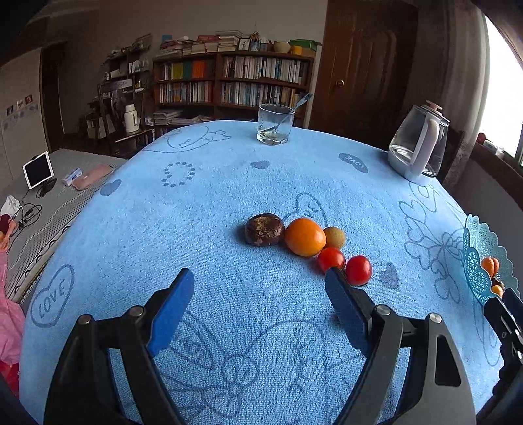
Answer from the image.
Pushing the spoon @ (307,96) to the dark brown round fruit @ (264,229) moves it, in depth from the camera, closer
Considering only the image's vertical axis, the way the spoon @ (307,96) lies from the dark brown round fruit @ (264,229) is up.
